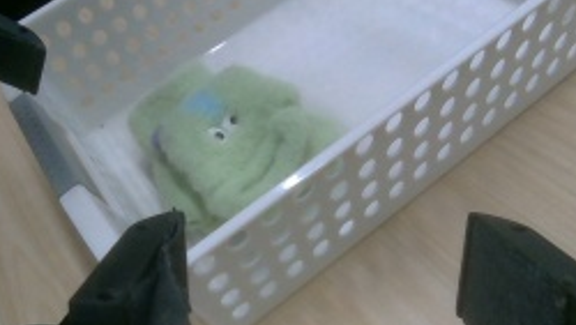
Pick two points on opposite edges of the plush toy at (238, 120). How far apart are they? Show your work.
Physical size: about 8.8 cm
Edge pixels: (155, 184), (287, 83)
Size in the image = sqrt((287 - 155)^2 + (184 - 83)^2) = 166 px
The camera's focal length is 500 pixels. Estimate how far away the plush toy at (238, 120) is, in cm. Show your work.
Distance = focal length * physical size / size in the image = 500 * 8.8 / 166 = 26.5 cm
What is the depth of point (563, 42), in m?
0.232
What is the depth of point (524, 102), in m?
0.250
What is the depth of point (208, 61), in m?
0.352
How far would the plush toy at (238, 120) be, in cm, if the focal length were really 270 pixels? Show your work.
Distance = focal length * physical size / size in the image = 270 * 8.8 / 166 = 14.3 cm
